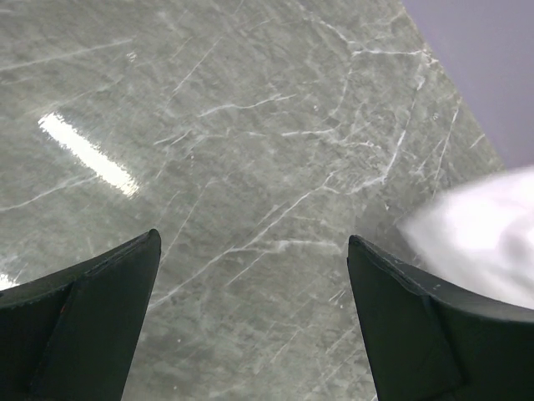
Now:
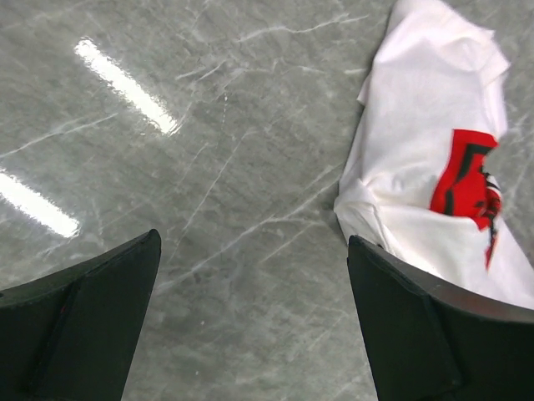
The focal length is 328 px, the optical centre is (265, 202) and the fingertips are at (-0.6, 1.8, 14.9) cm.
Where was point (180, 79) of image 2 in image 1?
[157, 144]
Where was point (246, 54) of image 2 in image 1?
[206, 125]
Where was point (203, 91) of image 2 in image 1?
[174, 152]
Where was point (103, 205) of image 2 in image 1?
[96, 243]
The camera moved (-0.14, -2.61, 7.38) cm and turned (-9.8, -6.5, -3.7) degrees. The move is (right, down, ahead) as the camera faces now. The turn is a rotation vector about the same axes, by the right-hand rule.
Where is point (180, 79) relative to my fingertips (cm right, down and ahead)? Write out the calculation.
In image 1: (157, 144)
Lens distortion: small
Corrected for the turn = (157, 144) rotated by (9.8, 6.5, 3.7) degrees = (199, 81)
Shift in x = 199 − 180 = 19 px
Pixels from centre = 199 − 265 = -66 px
Depth = (focal length × move right − pixels from centre × move ahead) / shift = (328 × (-0.14) − (-66) × 7.38) / 19 = (-45.92 − (-487.08)) / 19 = 441.16 / 19 = 23.2 cm
Right of the camera = (x − centre x) × depth / focal length = (180 − 265) × 23.2 / 328 = -6.0 cm
Down from the camera = (y − centre y) × depth / focal length = (79 − 202) × 23.2 / 328 = -8.7 cm
Offset = (right, down, depth) − fingertips = (-6.0, -8.7, 23.2) − (-0.6, 1.8, 14.9) = (-5.4, -10.5, 8.3) cm
Between the fingers? no
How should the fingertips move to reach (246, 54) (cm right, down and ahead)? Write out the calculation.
In image 1: (206, 125)
Lens distortion: small
Corrected for the turn = (206, 125) rotated by (9.8, 6.5, 3.7) degrees = (249, 61)
Shift in y = 61 − 54 = 7 px, too small to triangulate
Depth ≈ 25.6 cm
Right of the camera = (x − centre x) × depth / focal length = (246 − 265) × 25.6 / 328 = -1.5 cm
Down from the camera = (y − centre y) × depth / focal length = (54 − 202) × 25.6 / 328 = -11.6 cm
Offset = (right, down, depth) − fingertips = (-1.5, -11.6, 25.6) − (-0.6, 1.8, 14.9) = (-0.9, -13.4, 10.7) cm
Between the fingers? no
